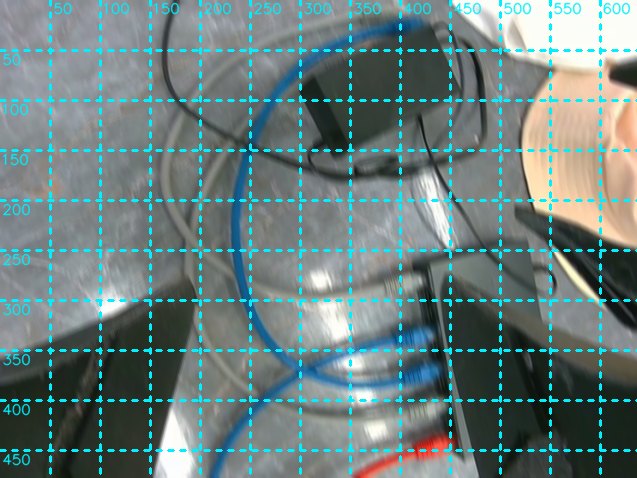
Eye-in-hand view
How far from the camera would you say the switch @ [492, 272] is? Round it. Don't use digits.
thirty-five centimetres
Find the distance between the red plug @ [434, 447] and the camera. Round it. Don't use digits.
thirty-four centimetres
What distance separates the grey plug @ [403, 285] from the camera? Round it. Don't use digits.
thirty-three centimetres
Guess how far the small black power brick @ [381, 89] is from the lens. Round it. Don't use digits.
thirty-one centimetres
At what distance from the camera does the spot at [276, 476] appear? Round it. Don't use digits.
thirty-two centimetres
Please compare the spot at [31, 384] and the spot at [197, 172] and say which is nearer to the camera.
the spot at [31, 384]
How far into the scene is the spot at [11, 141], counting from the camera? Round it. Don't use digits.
twenty-seven centimetres
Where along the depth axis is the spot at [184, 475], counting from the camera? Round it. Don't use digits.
thirty centimetres
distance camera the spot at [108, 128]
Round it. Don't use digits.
twenty-eight centimetres
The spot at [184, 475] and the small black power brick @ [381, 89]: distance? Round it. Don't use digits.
thirty centimetres
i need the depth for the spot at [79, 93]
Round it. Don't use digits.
twenty-eight centimetres
